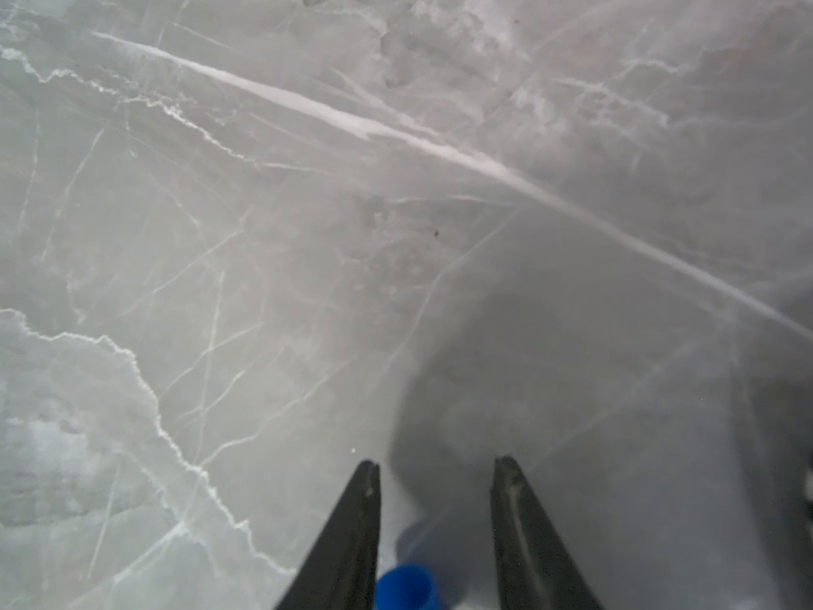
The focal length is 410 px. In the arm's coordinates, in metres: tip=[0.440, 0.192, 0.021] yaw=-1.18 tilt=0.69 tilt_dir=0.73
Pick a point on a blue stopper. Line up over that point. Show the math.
Blue stopper: pixel (404, 589)
Spot straight below the gripper: (433, 473)
Gap right in the image ≈ -0.005 m
Gap up in the image ≈ -0.023 m
Image right, in the arm's axes = (cos(yaw), sin(yaw)) = (cos(-1.18), sin(-1.18)) = (0.381, -0.925)
Image up, in the arm's axes = (-sin(yaw), cos(yaw)) = (0.925, 0.381)
Move = gap right × image right + gap up × image up = -0.005 × (0.381, -0.925) + (-0.023) × (0.925, 0.381) = (-0.023, -0.004) m
Target = tip + move = (0.440, 0.192) + (-0.023, -0.004) = (0.417, 0.188) m
Length of the move = √((-0.023)² + (-0.004)²) = 0.023 m
Lined up to begin with (within 0.02 m)? 0.023 ≥ 0.02, so no
